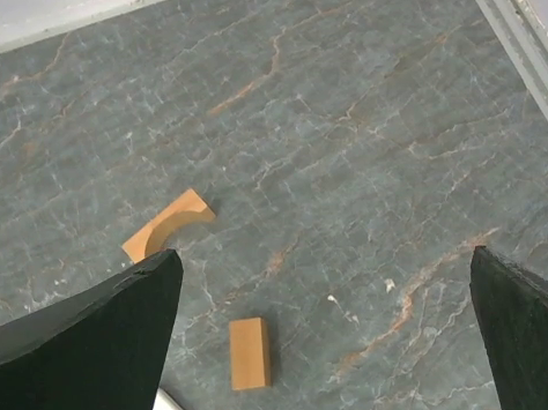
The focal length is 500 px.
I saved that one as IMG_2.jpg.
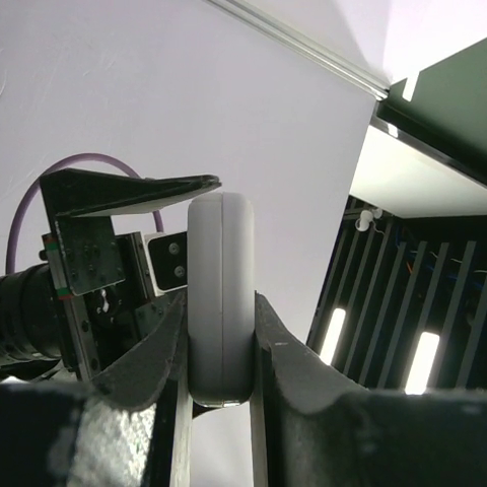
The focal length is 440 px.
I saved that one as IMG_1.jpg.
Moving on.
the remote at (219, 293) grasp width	1.5 centimetres.
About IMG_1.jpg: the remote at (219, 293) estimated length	5.0 centimetres.
